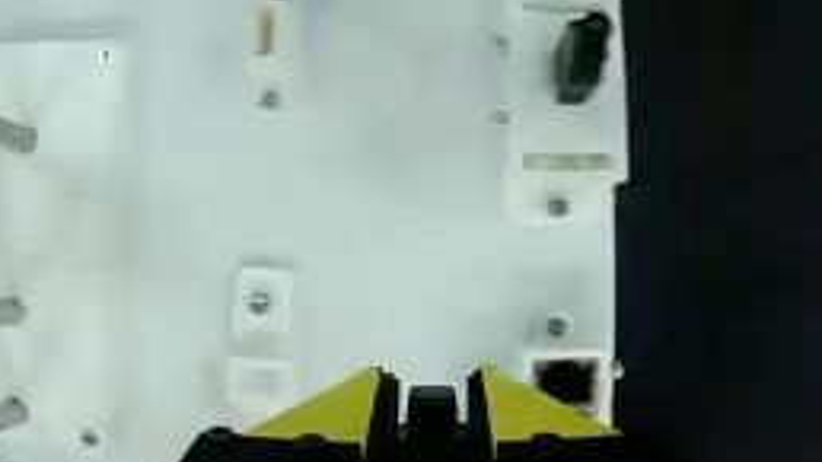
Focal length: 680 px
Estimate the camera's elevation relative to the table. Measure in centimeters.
18.3cm

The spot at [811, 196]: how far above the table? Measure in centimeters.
0.0cm

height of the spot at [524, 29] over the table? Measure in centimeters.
2.7cm

